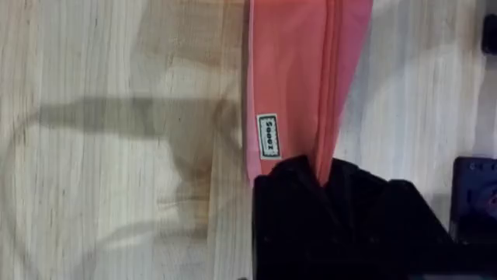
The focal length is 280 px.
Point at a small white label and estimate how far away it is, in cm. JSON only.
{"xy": [266, 120], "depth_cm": 21.5}
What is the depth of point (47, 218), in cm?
22.2
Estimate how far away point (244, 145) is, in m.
0.27
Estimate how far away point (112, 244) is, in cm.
23.6
